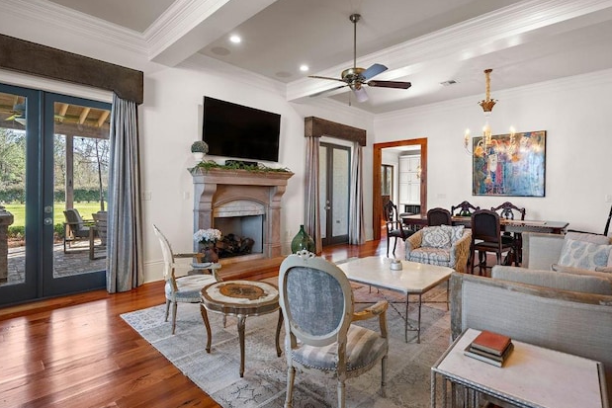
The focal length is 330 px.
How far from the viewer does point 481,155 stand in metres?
6.72

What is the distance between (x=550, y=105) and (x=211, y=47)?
5.94 metres

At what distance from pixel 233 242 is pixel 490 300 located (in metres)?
4.40

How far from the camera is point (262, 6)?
9.97 ft

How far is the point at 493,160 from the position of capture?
6612mm

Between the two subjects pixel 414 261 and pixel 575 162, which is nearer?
pixel 414 261

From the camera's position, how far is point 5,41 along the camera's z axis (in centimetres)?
326

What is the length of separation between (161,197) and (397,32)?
3.82 metres

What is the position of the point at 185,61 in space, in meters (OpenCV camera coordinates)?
(-1.75, -2.06, 4.74)

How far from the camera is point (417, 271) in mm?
3313

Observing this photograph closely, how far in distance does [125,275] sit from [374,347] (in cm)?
342

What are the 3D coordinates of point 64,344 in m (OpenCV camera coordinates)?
(-2.00, 1.16, 2.68)

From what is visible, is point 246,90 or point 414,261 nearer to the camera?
point 414,261

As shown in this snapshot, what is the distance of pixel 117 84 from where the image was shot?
3989 millimetres

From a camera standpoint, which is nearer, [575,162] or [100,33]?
[100,33]

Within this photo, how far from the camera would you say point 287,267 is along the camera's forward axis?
5.71ft

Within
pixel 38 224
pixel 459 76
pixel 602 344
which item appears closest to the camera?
pixel 602 344

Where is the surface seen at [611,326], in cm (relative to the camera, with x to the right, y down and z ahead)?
(144, 58, 154)

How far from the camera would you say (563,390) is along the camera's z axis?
1.25m

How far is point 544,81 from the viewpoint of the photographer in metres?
5.94

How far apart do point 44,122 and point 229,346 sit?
3.26m

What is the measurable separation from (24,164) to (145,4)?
218 cm

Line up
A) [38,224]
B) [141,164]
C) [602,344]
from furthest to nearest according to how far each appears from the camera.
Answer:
[141,164] > [38,224] > [602,344]
